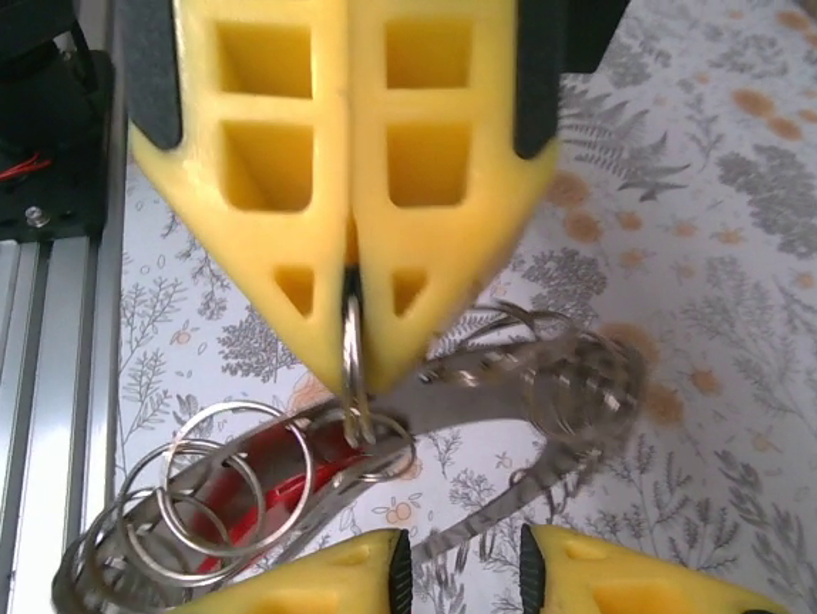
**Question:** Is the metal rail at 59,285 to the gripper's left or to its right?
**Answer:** Left

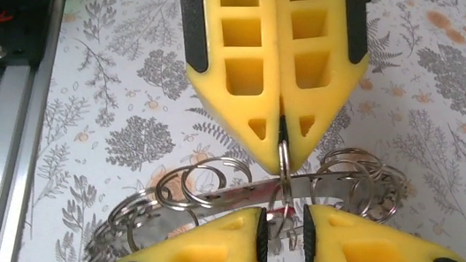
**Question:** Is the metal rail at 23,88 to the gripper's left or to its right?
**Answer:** Left

